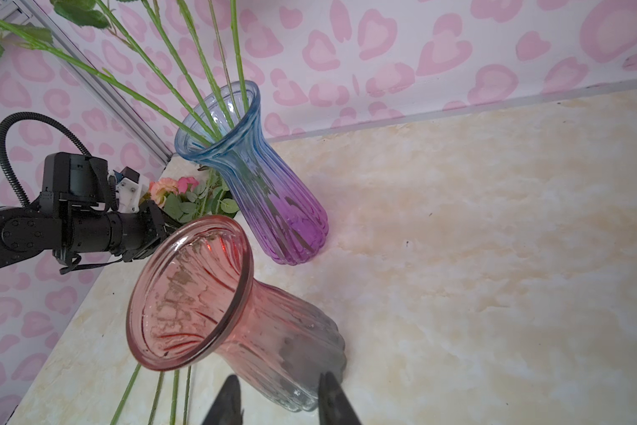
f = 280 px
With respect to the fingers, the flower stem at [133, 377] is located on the left.
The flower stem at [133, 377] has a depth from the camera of 44.5 centimeters.
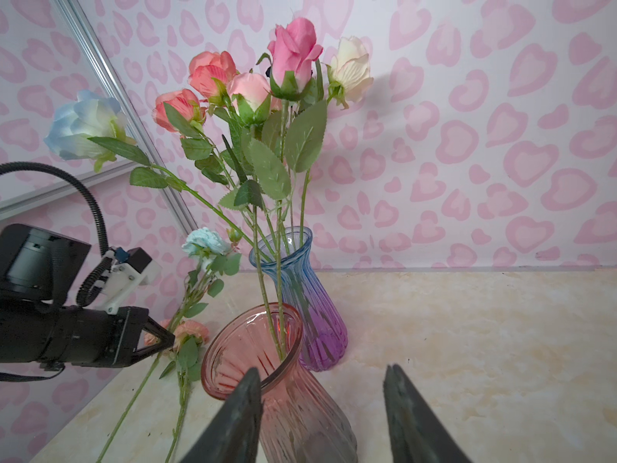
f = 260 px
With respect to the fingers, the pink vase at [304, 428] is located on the left.
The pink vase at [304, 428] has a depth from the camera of 25.5 centimeters.
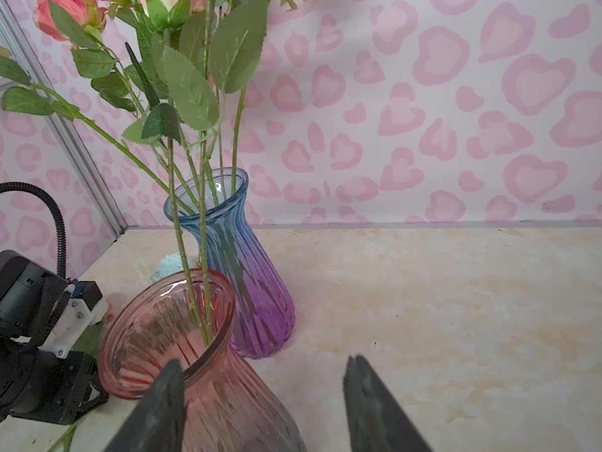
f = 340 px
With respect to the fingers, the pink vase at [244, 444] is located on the left.
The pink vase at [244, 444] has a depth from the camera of 25.2 centimeters.
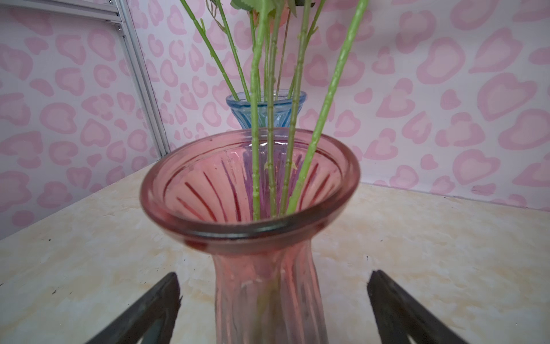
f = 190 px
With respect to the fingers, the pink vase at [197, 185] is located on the left.
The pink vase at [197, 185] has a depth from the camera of 11.2 centimeters.
